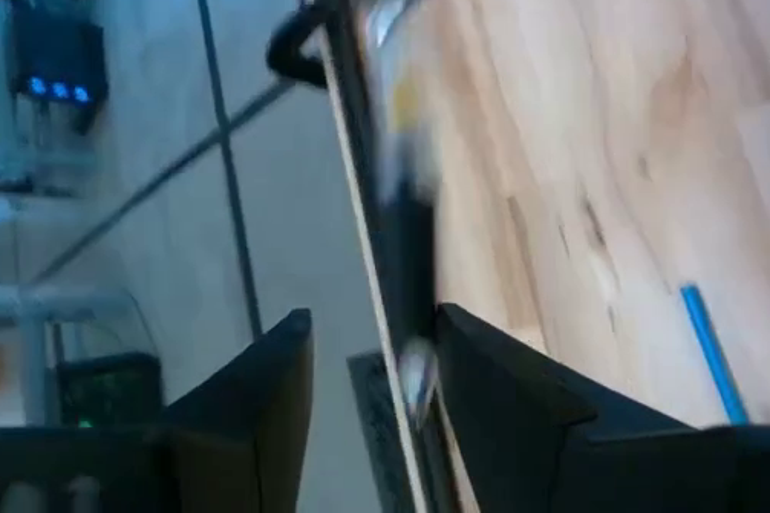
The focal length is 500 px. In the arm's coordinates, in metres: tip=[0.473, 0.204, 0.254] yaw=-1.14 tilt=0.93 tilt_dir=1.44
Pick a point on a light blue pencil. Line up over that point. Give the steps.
Light blue pencil: pixel (715, 351)
Going straight down, the gripper lands at: (683, 304)
Offset right in the image: about 0.012 m
Offset up in the image: about -0.026 m
Image right, in the arm's axes = (cos(yaw), sin(yaw)) = (cos(-1.14), sin(-1.14)) = (0.418, -0.909)
Image up, in the arm's axes = (-sin(yaw), cos(yaw)) = (0.909, 0.418)
Move = offset right * image right + offset up * image up = 0.012 * (0.418, -0.909) + (-0.026) * (0.909, 0.418) = (-0.019, -0.022) m
New position = tip + move = (0.473, 0.204) + (-0.019, -0.022) = (0.454, 0.182) m
Length of the move = sqrt((-0.019)^2 + (-0.022)^2) = 0.029 m
Lined up already (within 0.02 m)? 0.029 >= 0.02, so no
